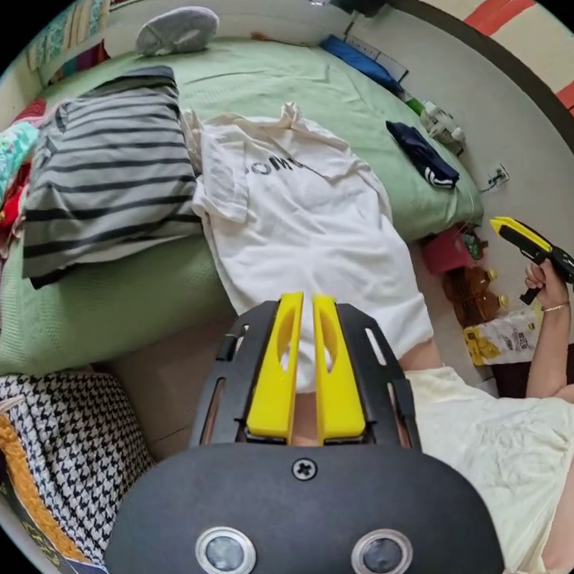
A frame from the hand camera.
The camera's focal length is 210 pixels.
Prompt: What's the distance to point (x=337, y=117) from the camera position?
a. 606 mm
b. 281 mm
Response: a.

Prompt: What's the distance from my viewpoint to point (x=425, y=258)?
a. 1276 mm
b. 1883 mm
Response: a.

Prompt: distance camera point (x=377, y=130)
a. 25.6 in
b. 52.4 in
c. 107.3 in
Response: a.

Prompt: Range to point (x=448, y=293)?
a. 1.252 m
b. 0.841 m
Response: a.

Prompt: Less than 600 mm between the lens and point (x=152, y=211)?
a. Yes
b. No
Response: a.

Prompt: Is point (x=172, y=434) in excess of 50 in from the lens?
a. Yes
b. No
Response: b.

